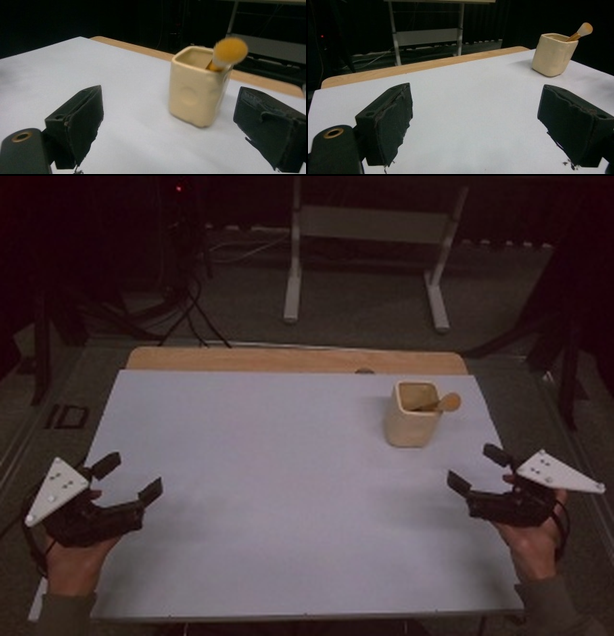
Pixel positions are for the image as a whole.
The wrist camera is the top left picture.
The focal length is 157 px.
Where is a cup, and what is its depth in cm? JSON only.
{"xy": [196, 87], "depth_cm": 22.9}
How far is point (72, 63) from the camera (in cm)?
48.4
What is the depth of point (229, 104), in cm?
32.4
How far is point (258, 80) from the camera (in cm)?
43.1
